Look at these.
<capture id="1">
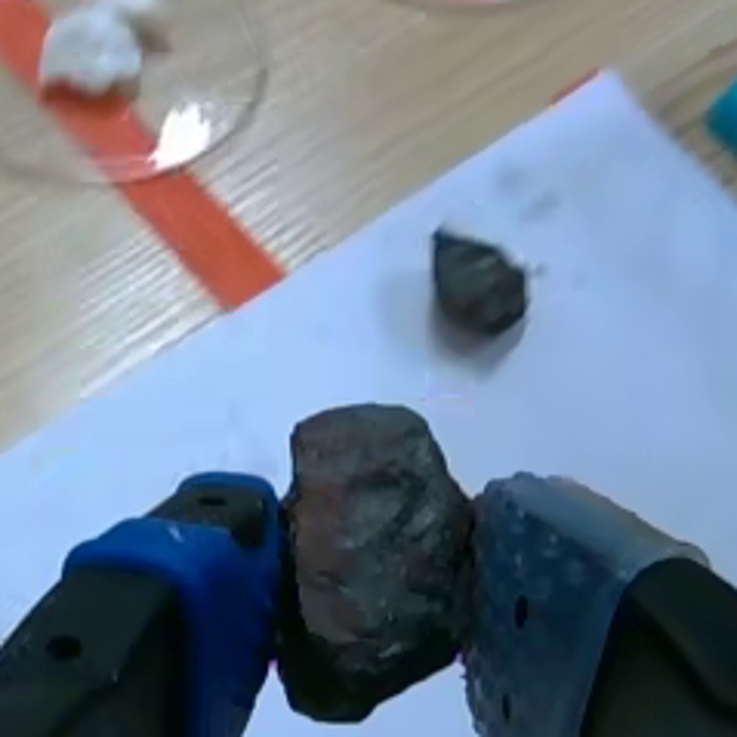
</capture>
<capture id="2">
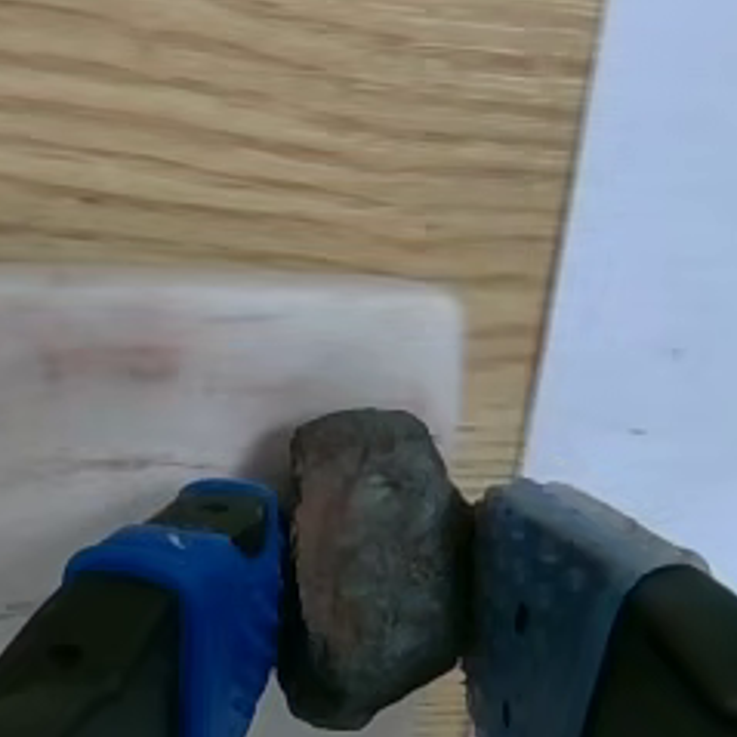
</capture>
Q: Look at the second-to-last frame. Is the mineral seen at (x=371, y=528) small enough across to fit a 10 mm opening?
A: no
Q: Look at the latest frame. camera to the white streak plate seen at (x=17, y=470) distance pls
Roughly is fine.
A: It's about 118 mm away.
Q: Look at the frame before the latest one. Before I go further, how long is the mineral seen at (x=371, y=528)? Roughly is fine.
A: around 38 mm
